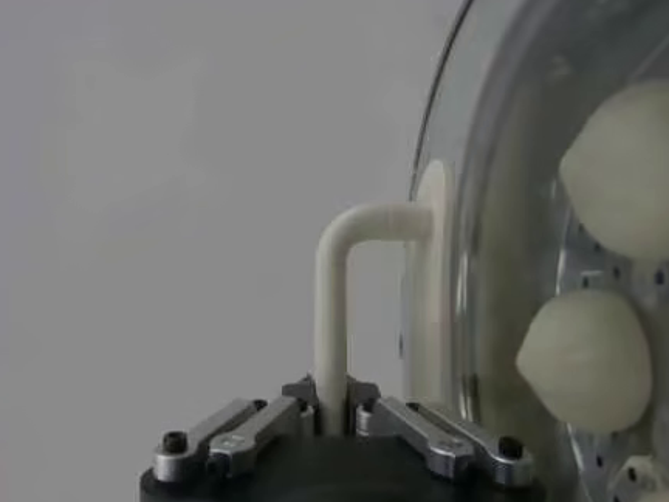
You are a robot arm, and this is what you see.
- point (92, 456) depth estimate: 48.7 cm
- camera depth of point (70, 24): 54.2 cm
- viewer distance to point (123, 106): 53.7 cm
- point (273, 171) z distance from camera: 54.2 cm
- spatial distance point (123, 106) to point (270, 315): 27.4 cm
